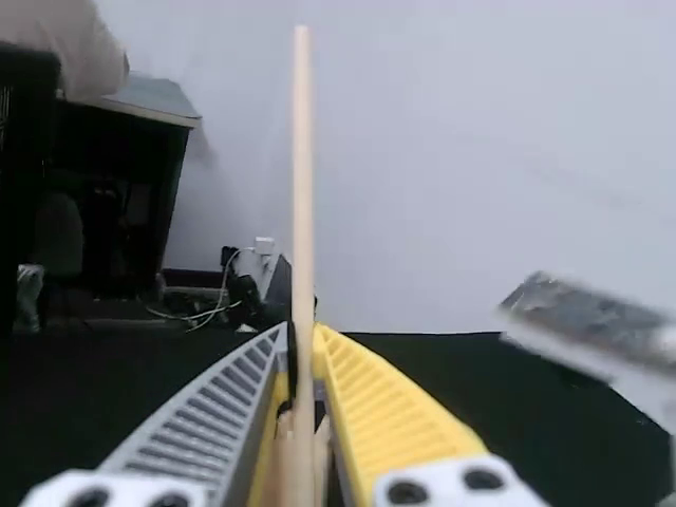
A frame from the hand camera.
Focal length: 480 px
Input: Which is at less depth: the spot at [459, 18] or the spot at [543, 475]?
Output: the spot at [543, 475]
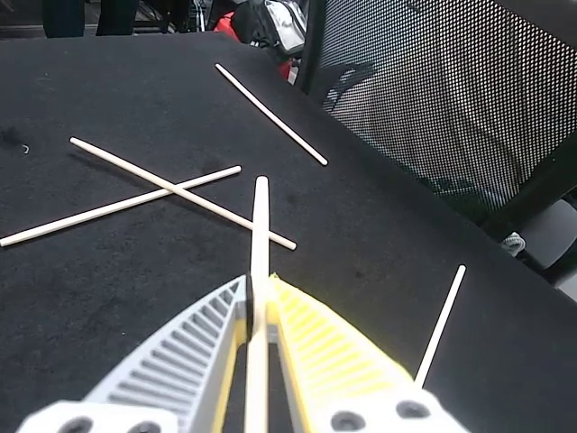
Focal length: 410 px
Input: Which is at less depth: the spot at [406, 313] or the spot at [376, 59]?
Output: the spot at [406, 313]
